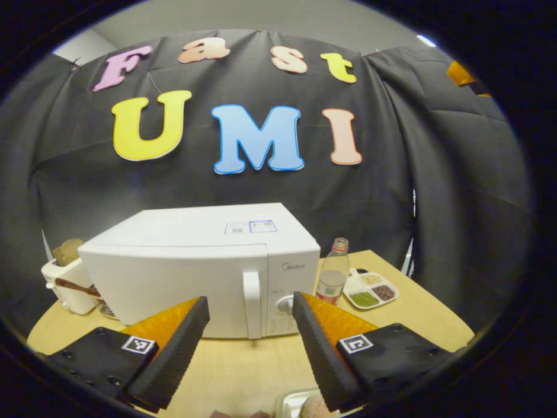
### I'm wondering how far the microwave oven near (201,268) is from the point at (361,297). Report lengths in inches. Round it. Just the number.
18

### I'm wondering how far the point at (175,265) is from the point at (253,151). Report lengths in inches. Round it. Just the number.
22

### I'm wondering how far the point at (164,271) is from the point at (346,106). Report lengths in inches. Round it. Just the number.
40

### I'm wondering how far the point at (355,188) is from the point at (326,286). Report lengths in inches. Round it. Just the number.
24

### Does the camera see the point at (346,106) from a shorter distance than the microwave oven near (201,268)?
no

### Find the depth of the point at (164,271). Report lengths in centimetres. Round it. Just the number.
22

